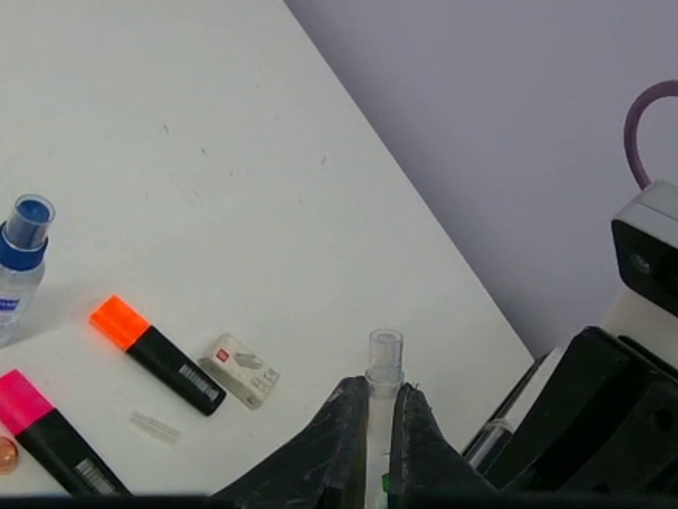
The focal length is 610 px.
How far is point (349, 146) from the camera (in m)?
0.71
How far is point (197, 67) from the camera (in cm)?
59.6
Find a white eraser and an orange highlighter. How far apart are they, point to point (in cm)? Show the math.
White eraser: pixel (228, 360), depth ≈ 45.1 cm
Orange highlighter: pixel (121, 325), depth ≈ 41.2 cm
Gap in the image plane ≈ 6.7 cm
Depth gap = 45.1 − 41.2 = 3.9 cm
Total distance = √(gap in the image plane² + depth gap²) = √(6.7² + 3.9²) = 7.8 cm
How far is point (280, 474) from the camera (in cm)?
8.9
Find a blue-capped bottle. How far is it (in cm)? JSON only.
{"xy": [8, 267], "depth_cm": 30.3}
